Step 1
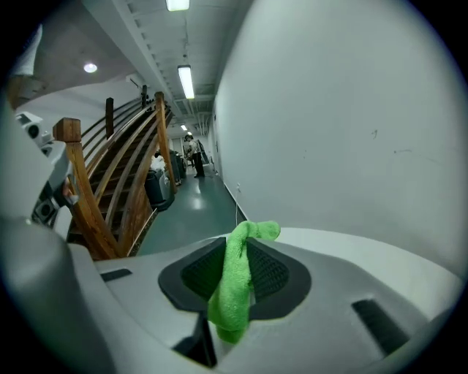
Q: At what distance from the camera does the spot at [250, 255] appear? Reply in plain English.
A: From the viewpoint of this photo, the spot at [250, 255] is 9.4 centimeters away.
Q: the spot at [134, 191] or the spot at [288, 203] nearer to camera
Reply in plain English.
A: The spot at [134, 191] and the spot at [288, 203] differ in depth, and the closer of them is the spot at [288, 203].
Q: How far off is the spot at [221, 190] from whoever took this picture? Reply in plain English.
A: Looking through the camera, the spot at [221, 190] is about 255.4 centimeters away.
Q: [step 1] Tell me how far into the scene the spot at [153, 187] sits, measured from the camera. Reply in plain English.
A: Measured from the camera, the spot at [153, 187] is 154.0 centimeters away.
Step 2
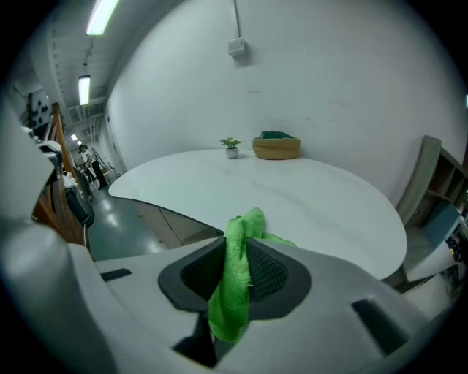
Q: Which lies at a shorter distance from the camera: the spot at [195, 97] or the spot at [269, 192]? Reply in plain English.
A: Of the spot at [195, 97] and the spot at [269, 192], nearest the camera position is the spot at [269, 192].
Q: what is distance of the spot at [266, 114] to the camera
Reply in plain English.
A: The spot at [266, 114] has a depth from the camera of 49.2 centimeters.
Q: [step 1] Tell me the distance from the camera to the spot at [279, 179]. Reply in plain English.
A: Measured from the camera, the spot at [279, 179] is 60.6 centimeters away.
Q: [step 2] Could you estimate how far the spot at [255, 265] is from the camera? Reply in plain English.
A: The distance from the camera to the spot at [255, 265] is 8.0 centimeters.
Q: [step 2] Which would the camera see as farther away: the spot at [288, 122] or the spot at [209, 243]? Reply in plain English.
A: Comparing the spot at [288, 122] with the spot at [209, 243], the object at greater depth is the spot at [288, 122].
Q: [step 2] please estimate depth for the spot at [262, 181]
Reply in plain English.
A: From where the picture was taken, the spot at [262, 181] is about 30.3 centimeters away.
